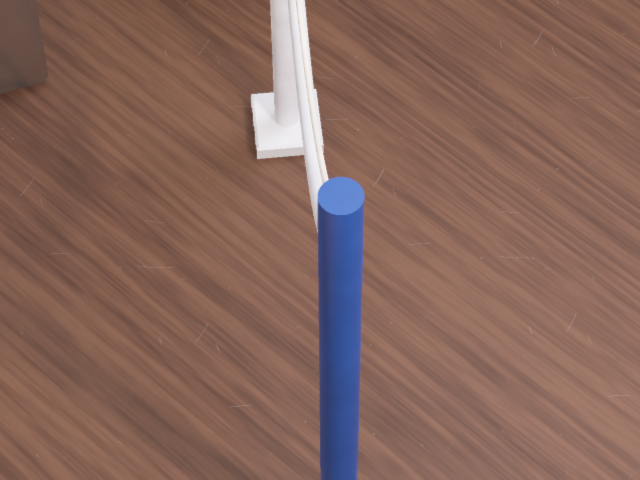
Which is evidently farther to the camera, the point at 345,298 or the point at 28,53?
the point at 28,53

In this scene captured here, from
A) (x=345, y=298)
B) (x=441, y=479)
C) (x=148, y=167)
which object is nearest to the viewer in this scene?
(x=345, y=298)

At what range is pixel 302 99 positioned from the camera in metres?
1.254

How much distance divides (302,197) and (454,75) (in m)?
0.176

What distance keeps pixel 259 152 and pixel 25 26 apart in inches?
8.24

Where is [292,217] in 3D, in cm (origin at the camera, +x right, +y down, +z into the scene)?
(-2.2, -1.8, 153.9)

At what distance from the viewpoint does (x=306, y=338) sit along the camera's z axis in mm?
1476

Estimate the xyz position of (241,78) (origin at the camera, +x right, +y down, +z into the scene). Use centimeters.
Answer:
(-6.5, -13.4, 161.8)

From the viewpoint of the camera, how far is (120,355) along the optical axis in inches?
57.82

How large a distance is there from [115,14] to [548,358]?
484 millimetres

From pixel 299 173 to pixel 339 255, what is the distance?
532 mm

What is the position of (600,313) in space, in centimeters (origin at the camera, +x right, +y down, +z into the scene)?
(21.4, 5.6, 148.7)

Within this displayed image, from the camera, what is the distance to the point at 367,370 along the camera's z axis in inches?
57.49

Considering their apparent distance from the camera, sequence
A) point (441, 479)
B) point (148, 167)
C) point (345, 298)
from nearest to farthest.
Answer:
1. point (345, 298)
2. point (441, 479)
3. point (148, 167)

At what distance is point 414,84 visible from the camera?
1613 mm

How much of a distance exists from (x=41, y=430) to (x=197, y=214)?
0.724 ft

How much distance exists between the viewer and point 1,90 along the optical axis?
160.4 cm

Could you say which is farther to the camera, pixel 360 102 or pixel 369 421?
pixel 360 102

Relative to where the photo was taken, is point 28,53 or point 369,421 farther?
point 28,53

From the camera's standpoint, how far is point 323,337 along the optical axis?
1.112 meters

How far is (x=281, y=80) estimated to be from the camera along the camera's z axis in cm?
152.1

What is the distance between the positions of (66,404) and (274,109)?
0.973 ft

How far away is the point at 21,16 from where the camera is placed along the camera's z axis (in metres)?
1.522
